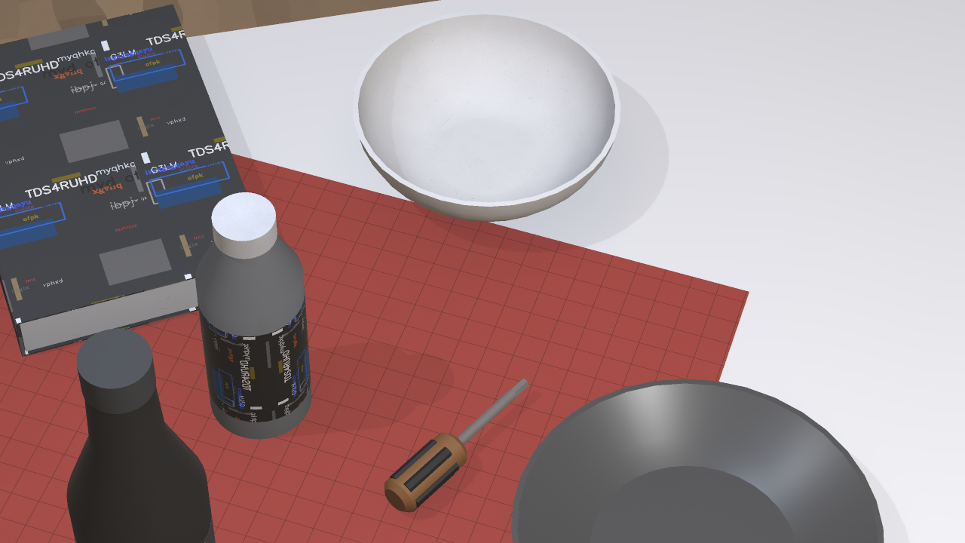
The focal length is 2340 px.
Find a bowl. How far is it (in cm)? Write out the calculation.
Position in the image: (486, 115)
Edges: (353, 116), (620, 116)
Span in the image = 620 − 353 = 267 px
Physical span ≈ 14.5 cm
Depth = focal length × physical span ÷ span in the image = 2340 × 14.5 ÷ 267 = 127.1 cm
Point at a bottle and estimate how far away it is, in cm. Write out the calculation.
Position in the image: (253, 321)
Edges: (199, 320), (305, 310)
Span in the image = √((305 − 199)² + (320 − 310)²) = 106 px
Physical span ≈ 5.1 cm
Depth = focal length × physical span ÷ span in the image = 2340 × 5.1 ÷ 106 = 112.6 cm
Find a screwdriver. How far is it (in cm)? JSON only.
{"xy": [439, 460], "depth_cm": 115.5}
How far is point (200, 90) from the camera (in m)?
1.301
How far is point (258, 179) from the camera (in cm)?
129.8
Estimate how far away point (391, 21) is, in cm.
137.8
